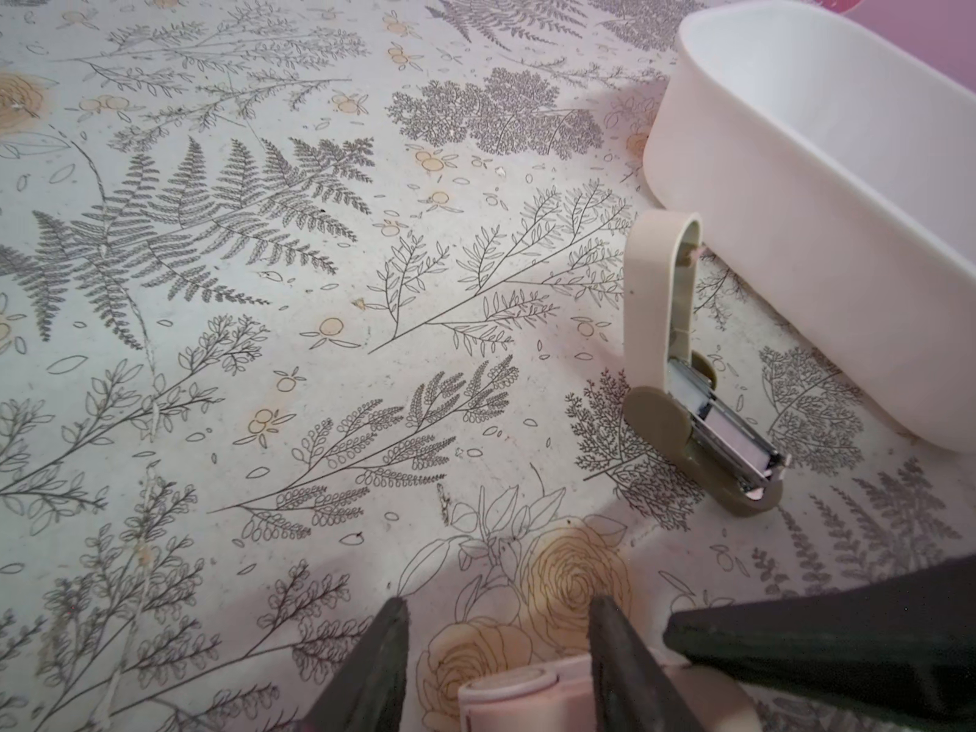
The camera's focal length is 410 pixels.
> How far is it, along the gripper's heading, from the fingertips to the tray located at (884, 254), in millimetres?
97
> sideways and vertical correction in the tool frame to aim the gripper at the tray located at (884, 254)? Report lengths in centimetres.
14.8 to the right; 5.9 up
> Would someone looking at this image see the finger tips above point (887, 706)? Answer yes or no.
yes
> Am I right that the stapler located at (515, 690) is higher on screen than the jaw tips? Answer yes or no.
no
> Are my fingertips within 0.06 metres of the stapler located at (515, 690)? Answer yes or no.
yes
